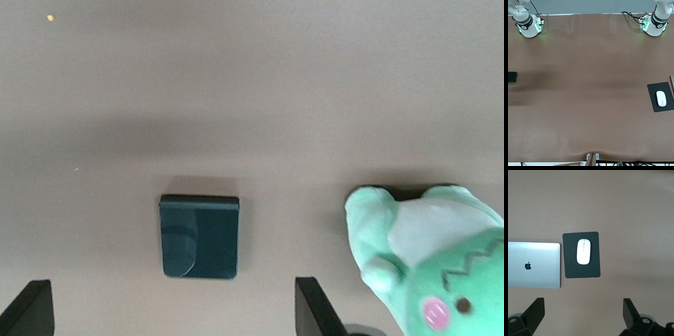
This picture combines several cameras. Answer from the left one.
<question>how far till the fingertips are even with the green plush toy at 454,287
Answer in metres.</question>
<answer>0.052 metres</answer>
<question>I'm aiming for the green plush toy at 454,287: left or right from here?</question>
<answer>right</answer>
